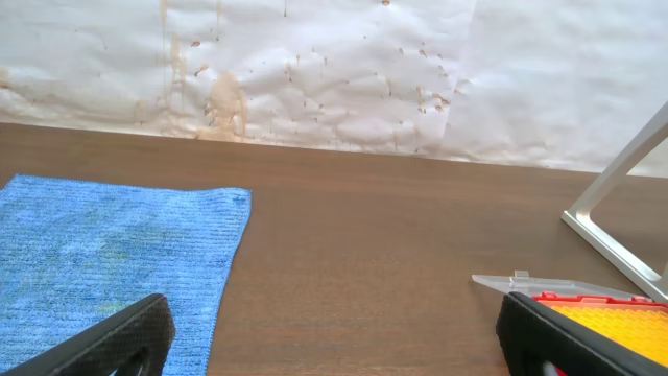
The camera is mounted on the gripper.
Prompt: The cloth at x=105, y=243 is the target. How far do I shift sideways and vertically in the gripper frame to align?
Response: The gripper should go 23.9cm left and 12.9cm down.

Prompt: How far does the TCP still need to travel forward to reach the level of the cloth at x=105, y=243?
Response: About 19.6cm, forward only.

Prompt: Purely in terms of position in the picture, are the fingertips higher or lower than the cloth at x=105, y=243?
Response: The fingertips are lower in the picture.

